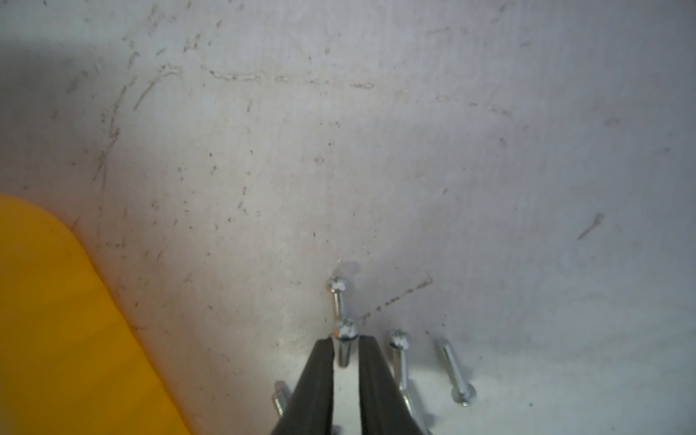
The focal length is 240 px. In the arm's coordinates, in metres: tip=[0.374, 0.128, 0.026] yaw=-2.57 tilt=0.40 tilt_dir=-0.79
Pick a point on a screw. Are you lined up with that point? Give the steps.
Screw: at (344, 352)
Going straight down, the gripper lands at: (347, 339)
Gap right in the image ≈ -0.001 m
Gap up in the image ≈ -0.005 m
Image right, in the arm's axes = (cos(yaw), sin(yaw)) = (cos(-2.57), sin(-2.57)) = (-0.841, -0.541)
Image up, in the arm's axes = (-sin(yaw), cos(yaw)) = (0.541, -0.841)
Move = gap right × image right + gap up × image up = -0.001 × (-0.841, -0.541) + (-0.005) × (0.541, -0.841) = (-0.002, 0.005) m
New position = tip + move = (0.374, 0.128) + (-0.002, 0.005) = (0.372, 0.133) m
Distance to move = √((-0.002)² + 0.005²) = 0.005 m
Lined up (within 0.02 m)? 0.005 < 0.02, so yes
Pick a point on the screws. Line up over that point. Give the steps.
Screws: at (455, 371)
Going straight down, the gripper lands at: (347, 339)
Gap right in the image ≈ 0.047 m
Gap up in the image ≈ -0.012 m
Image right, in the arm's axes = (cos(yaw), sin(yaw)) = (cos(-2.57), sin(-2.57)) = (-0.841, -0.541)
Image up, in the arm's axes = (-sin(yaw), cos(yaw)) = (0.541, -0.841)
Move = gap right × image right + gap up × image up = 0.047 × (-0.841, -0.541) + (-0.012) × (0.541, -0.841) = (-0.046, -0.015) m
New position = tip + move = (0.374, 0.128) + (-0.046, -0.015) = (0.328, 0.113) m
Distance to move = √((-0.046)² + (-0.015)²) = 0.048 m
Lined up already (within 0.02 m)? 0.048 ≥ 0.02, so no
